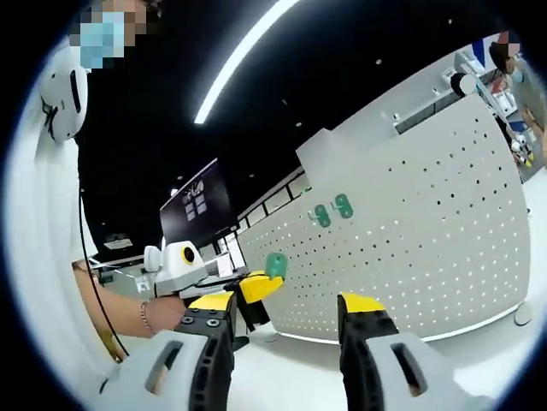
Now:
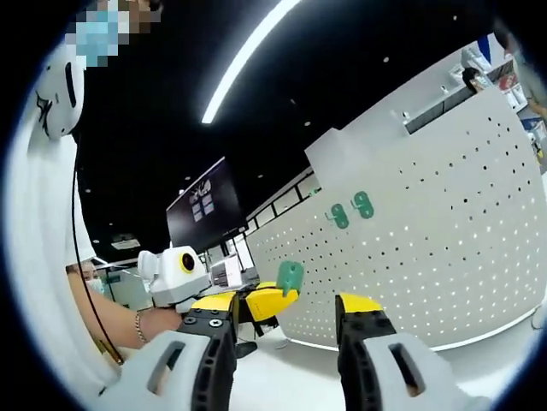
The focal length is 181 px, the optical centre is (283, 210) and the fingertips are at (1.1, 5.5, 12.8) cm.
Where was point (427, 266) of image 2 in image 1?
[404, 262]
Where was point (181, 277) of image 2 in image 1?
[183, 268]
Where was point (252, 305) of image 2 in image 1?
[245, 290]
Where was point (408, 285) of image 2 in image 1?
[384, 280]
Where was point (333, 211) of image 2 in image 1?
[317, 211]
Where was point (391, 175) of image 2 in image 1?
[379, 173]
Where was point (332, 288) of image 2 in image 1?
[318, 282]
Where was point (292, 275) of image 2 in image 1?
[277, 264]
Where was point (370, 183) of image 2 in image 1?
[358, 182]
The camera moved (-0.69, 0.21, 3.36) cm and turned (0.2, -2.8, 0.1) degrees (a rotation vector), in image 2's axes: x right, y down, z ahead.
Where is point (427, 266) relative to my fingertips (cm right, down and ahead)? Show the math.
Match in image 1: (404, 262)
Lens distortion: too large to triangulate
Depth by eye ≈ 19.7 cm
Right of the camera ≈ 21.5 cm
Down from the camera ≈ 8.4 cm
Offset = (right, down, depth) − fingertips = (21.5, 8.4, 19.7) − (1.1, 5.5, 12.8) = (20.4, 2.9, 6.9) cm
Would closing now pinch that exact spot? no
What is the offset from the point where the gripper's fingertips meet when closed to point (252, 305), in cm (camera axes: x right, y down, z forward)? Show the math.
Match in image 1: (245, 290)
Lens distortion: significant, but it mostly cancels in the depth
Corrected for the turn = (245, 290) rotated by (-0.2, 2.8, -0.1) degrees = (254, 290)
Disparity in y = 290 − 305 = -15 px
Pixels from centre = 290 − 210 = 80 px
Depth = (focal length × move down − pixels from centre × move ahead) / disparity = (181 × 0.21 − 80 × 3.36) / (-15) = (38.01 − 268.8) / (-15) = -230.79 / (-15) = 15.4 cm
Right of the camera ≈ -3.0 cm
Down from the camera ≈ 9.0 cm
Offset = (right, down, depth) − fingertips = (-3.0, 9.0, 15.4) − (1.1, 5.5, 12.8) = (-4.1, 3.5, 2.6) cm
Would closing now pinch that exact spot? no
